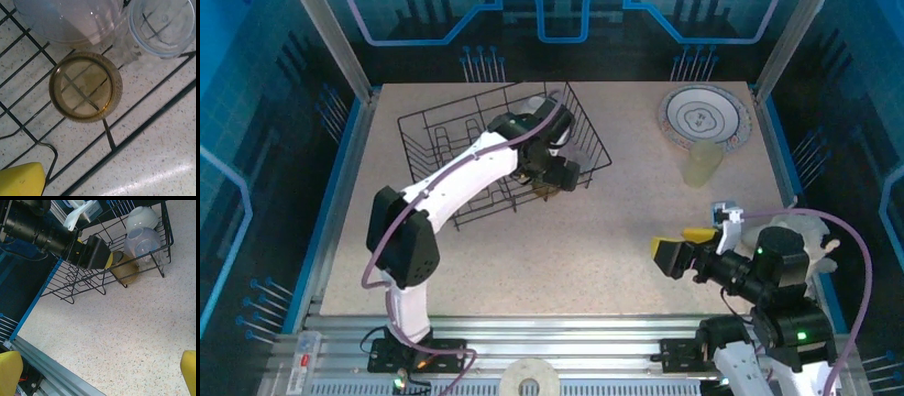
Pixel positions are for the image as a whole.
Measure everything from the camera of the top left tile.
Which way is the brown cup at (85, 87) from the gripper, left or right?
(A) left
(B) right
A
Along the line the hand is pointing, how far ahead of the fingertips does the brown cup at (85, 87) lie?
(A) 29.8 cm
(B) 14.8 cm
B
